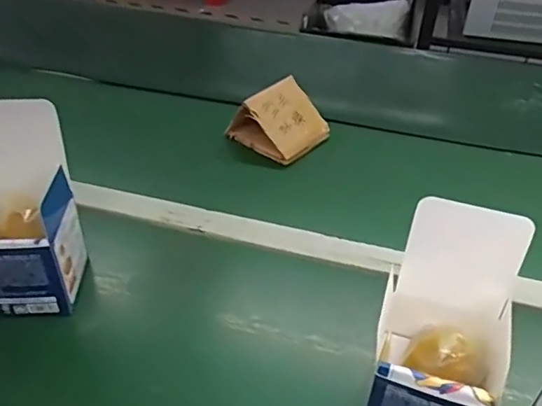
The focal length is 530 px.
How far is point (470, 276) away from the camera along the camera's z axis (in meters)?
0.401

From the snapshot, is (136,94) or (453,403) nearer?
(453,403)

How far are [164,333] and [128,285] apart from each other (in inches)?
4.85

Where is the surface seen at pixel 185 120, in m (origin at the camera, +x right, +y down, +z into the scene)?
(-0.151, -0.147, 0.940)

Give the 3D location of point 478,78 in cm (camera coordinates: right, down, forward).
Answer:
(37.3, -22.3, 95.2)

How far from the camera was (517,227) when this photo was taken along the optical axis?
369 millimetres

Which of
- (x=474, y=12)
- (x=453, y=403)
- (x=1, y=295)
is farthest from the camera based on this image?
(x=474, y=12)

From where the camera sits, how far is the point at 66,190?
517 mm

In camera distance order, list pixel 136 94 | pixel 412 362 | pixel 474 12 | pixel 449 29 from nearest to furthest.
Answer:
pixel 412 362
pixel 136 94
pixel 474 12
pixel 449 29

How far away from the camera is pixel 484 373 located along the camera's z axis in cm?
40.6

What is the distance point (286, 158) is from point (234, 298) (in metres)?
0.379

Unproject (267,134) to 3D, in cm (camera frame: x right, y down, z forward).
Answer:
(-0.4, -9.3, 71.7)

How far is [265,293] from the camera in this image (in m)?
0.997

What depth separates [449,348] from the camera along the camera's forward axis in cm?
38.6

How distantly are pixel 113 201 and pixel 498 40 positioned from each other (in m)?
1.937

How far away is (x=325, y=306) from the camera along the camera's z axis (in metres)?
0.995

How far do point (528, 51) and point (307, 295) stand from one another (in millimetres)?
1615

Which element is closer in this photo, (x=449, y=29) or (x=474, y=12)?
(x=474, y=12)

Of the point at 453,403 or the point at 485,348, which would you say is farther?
the point at 485,348

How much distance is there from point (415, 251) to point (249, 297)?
24.80 inches

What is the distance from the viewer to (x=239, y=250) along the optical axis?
3.059 feet

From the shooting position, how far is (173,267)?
0.951 meters

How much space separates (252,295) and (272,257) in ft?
0.333
